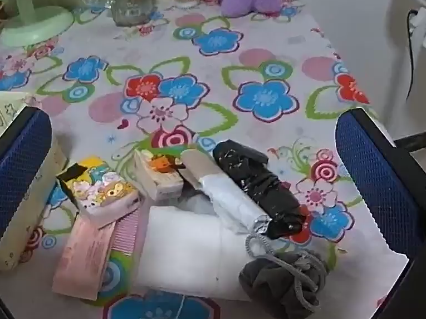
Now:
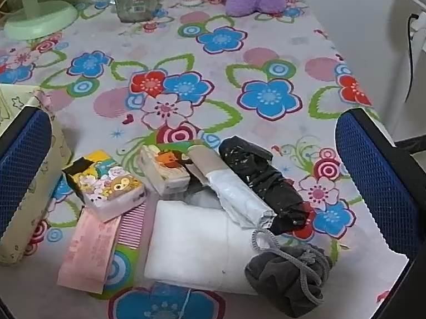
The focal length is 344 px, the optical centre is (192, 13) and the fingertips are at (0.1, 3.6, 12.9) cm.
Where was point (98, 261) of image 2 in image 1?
[93, 268]
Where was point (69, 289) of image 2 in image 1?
[63, 295]
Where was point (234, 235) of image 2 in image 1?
[228, 241]
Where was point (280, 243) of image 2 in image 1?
[275, 248]
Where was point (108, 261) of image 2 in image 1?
[102, 268]
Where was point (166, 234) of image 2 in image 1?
[158, 241]
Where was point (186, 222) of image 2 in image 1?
[178, 228]
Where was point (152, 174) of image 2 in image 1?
[144, 179]
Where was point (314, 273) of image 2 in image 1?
[310, 280]
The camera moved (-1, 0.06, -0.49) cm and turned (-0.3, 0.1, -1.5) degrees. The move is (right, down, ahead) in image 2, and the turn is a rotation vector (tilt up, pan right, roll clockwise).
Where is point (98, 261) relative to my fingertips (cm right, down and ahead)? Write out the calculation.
In image 1: (93, 268)
Lens distortion: too large to triangulate
Depth: about 21.6 cm
Right of the camera: about -7.6 cm
Down from the camera: about 20.1 cm
Offset = (right, down, depth) - fingertips = (-7.6, 20.1, 21.6) - (0.1, 3.6, 12.9) = (-7.7, 16.5, 8.7) cm
Would closing now pinch that exact spot? no
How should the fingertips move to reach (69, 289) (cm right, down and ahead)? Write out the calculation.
In image 1: (63, 295)
Lens distortion: too large to triangulate
Depth: about 19.5 cm
Right of the camera: about -9.9 cm
Down from the camera: about 22.2 cm
Offset = (right, down, depth) - fingertips = (-9.9, 22.2, 19.5) - (0.1, 3.6, 12.9) = (-10.0, 18.6, 6.6) cm
Would closing now pinch that exact spot? no
